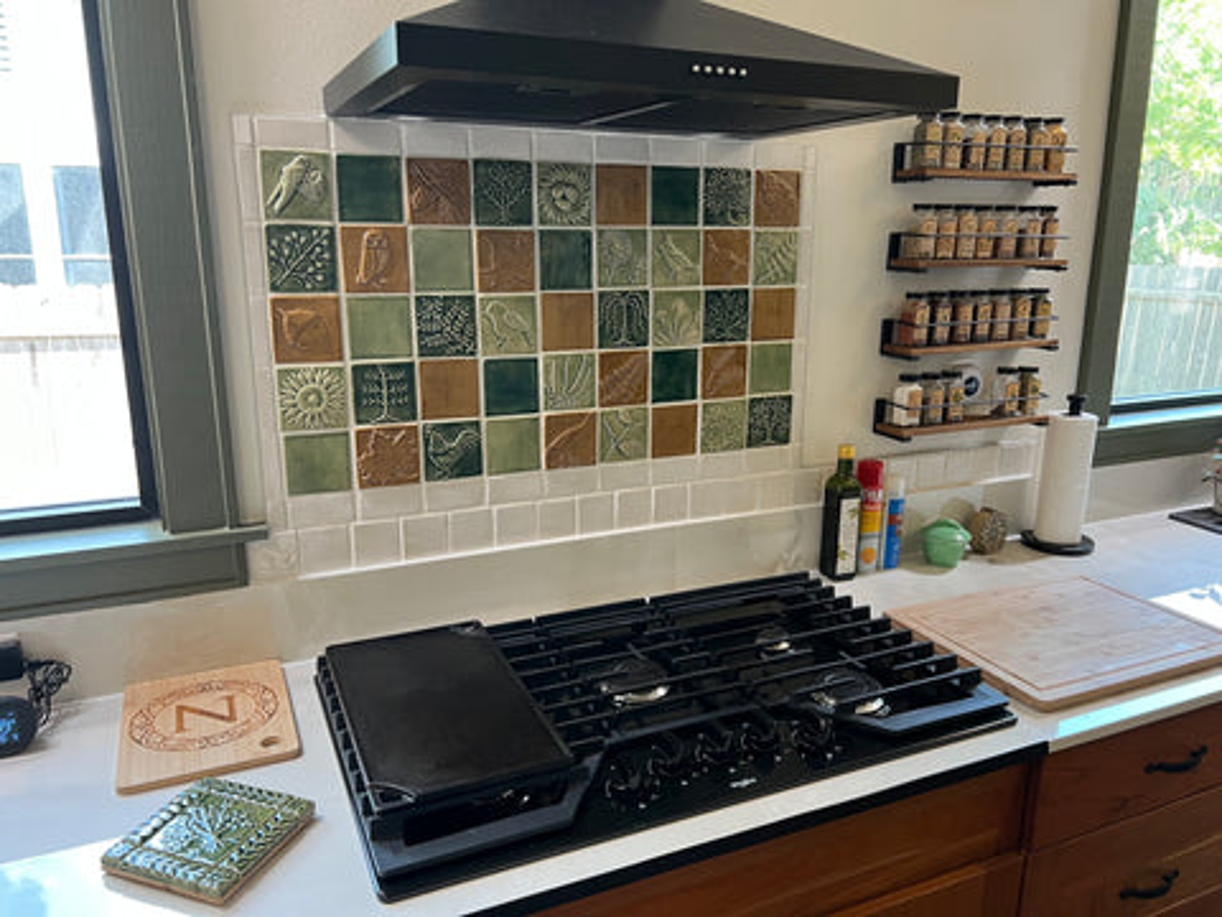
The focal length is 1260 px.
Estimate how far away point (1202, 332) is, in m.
2.807
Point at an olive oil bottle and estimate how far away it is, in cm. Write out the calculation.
Pixel: (841, 518)
Edges: (836, 579), (846, 444)
Size in pixels = sqrt((846 - 836)^2 + (579 - 444)^2) = 135 px
Real size ≈ 24.2 cm
Depth = focal length * real size / size in pixels = 1260 * 24.2 / 135 = 225.9 cm
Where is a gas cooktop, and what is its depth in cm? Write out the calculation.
Pixel: (622, 722)
Edges: (342, 767), (978, 671)
Size in pixels = sqrt((978 - 342)^2 + (767 - 671)^2) = 643 px
Real size ≈ 89.2 cm
Depth = focal length * real size / size in pixels = 1260 * 89.2 / 643 = 174.8 cm
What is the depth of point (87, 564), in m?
1.802
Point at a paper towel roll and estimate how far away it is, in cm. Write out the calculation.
Pixel: (1065, 477)
Edges: (1055, 543), (1073, 413)
Size in pixels = sqrt((1073 - 1055)^2 + (543 - 413)^2) = 131 px
Real size ≈ 25.1 cm
Depth = focal length * real size / size in pixels = 1260 * 25.1 / 131 = 241.4 cm
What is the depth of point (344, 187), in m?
1.839
